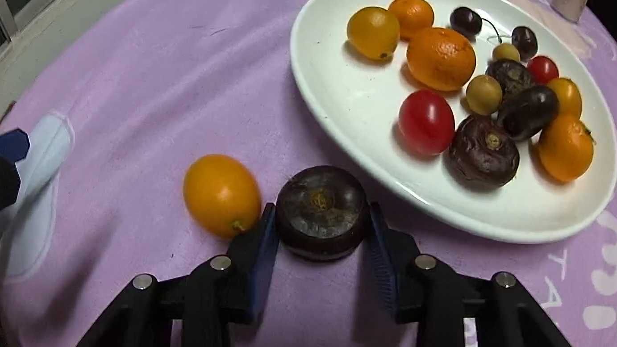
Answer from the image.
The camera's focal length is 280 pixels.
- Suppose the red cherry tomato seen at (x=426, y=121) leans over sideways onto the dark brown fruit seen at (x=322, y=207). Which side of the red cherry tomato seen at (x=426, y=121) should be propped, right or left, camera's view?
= left
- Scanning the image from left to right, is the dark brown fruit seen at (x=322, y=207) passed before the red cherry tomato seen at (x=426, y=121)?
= yes
